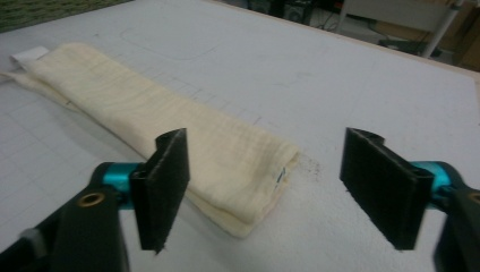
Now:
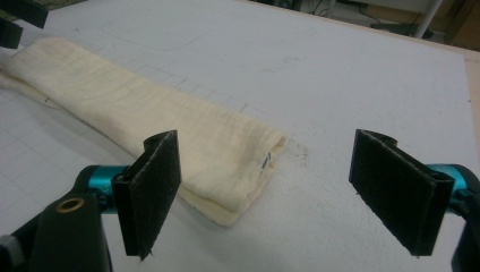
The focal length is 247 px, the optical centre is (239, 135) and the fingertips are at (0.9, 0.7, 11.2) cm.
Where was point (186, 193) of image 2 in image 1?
[201, 202]
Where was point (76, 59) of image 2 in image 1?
[97, 65]
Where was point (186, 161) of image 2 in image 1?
[202, 171]
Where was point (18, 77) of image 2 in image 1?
[43, 80]
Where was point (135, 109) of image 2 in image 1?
[153, 117]
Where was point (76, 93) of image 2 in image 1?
[97, 98]
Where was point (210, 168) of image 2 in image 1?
[226, 179]
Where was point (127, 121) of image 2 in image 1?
[146, 129]
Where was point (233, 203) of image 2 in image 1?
[249, 215]
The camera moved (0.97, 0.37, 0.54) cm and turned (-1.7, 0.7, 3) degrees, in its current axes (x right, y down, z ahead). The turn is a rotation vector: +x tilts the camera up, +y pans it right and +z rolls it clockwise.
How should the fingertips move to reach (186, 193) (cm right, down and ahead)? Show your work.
Same point in image 1: (201, 202)
Lens distortion: small
With the camera's turn undone = (201, 202) rotated by (1.7, -0.7, -3) degrees = (202, 196)
Shift in x = 202 - 186 = 16 px
Pixels from centre = 202 - 239 = -37 px
Depth = (focal length * move right - pixels from centre * move ahead) / shift = (247 * 0.97 - (-37) * 0.54) / 16 = (239.59 - (-19.98)) / 16 = 259.57 / 16 = 16.2 cm
Right of the camera = (x - centre x) * depth / focal length = (186 - 239) * 16.2 / 247 = -3.5 cm
Down from the camera = (y - centre y) * depth / focal length = (193 - 135) * 16.2 / 247 = 3.8 cm
From the fingertips = (right, down, depth) - fingertips = (-3.5, 3.8, 16.2) - (0.9, 0.7, 11.2) = (-4.4, 3.1, 5.0) cm
Is that point where the fingertips would close? no
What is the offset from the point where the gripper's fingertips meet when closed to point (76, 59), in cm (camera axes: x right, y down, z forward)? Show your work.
Same point in image 1: (97, 65)
Lens distortion: small
With the camera's turn undone = (97, 65) rotated by (1.7, -0.7, -3) degrees = (88, 64)
Shift in x = 88 - 76 = 12 px
Pixels from centre = 88 - 239 = -151 px
Depth = (focal length * move right - pixels from centre * move ahead) / shift = (247 * 0.97 - (-151) * 0.54) / 12 = (239.59 - (-81.54)) / 12 = 321.13 / 12 = 26.8 cm
Right of the camera ~ -17.9 cm
Down from the camera ~ -8.3 cm
From the fingertips = (right, down, depth) - fingertips = (-17.9, -8.3, 26.8) - (0.9, 0.7, 11.2) = (-18.8, -9.0, 15.6) cm
Is that point where the fingertips would close? no
